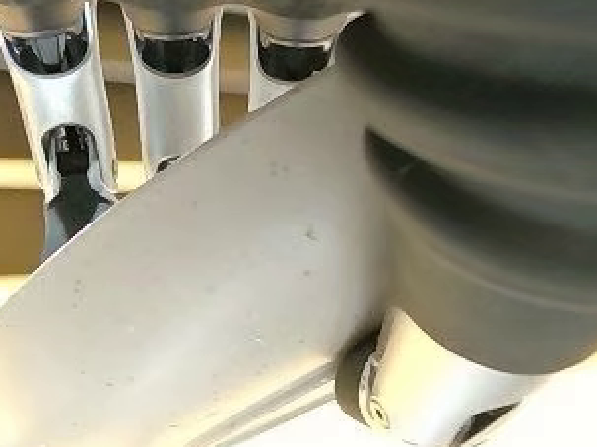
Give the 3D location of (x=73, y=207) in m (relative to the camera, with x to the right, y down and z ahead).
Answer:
(-0.054, -0.004, 0.145)

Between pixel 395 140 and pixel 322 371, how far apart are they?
1.87 inches

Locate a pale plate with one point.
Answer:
(176, 300)

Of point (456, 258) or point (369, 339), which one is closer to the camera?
point (456, 258)

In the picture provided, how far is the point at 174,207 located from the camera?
3.65 inches

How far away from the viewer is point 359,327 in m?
0.099

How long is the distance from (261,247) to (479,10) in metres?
0.046

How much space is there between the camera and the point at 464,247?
6.9cm

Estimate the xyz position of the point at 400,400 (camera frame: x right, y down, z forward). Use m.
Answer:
(0.016, 0.027, 0.094)

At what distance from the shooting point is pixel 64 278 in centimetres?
9.8

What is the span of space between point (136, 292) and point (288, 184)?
2.9 cm

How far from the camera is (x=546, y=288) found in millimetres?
68

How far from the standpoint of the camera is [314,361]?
0.100 m

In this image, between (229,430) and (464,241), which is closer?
(464,241)

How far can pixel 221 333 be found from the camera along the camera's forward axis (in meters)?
0.096

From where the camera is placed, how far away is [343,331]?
0.099m

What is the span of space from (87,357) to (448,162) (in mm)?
67

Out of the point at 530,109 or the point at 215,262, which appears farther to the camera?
the point at 215,262
